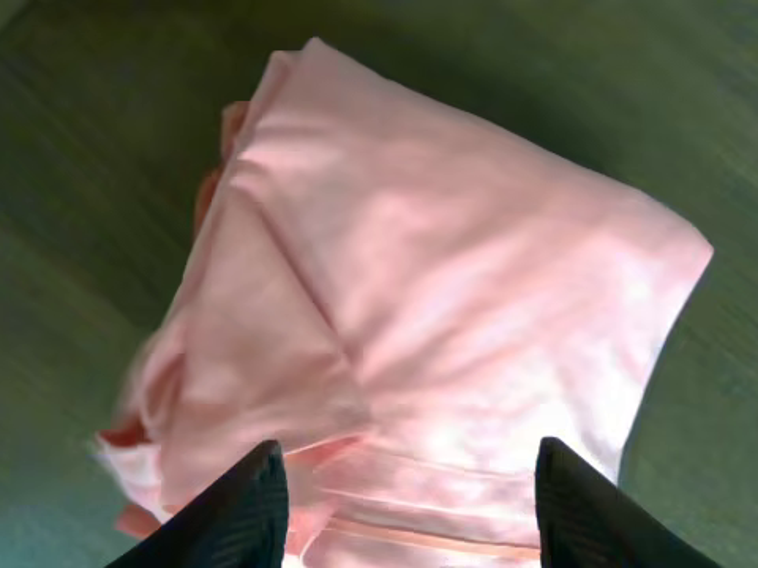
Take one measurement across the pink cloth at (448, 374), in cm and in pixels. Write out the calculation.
Actual size ~ 22.0 cm
Opposite edges: (189, 257), (621, 452)
Size in pixels = sqrt((621 - 189)**2 + (452 - 257)**2) = 474 px
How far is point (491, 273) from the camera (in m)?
0.216
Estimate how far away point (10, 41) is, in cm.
28.2
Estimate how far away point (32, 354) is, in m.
0.263
